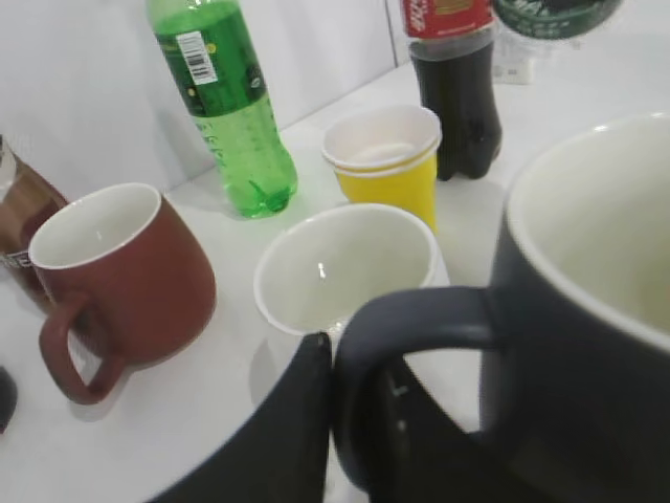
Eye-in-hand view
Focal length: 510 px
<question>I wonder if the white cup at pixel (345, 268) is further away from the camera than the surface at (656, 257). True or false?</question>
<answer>True</answer>
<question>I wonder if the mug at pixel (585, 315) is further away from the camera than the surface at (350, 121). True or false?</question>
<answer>False</answer>
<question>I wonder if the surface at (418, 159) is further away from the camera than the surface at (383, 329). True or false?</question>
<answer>True</answer>
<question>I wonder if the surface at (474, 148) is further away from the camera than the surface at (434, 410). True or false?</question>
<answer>True</answer>
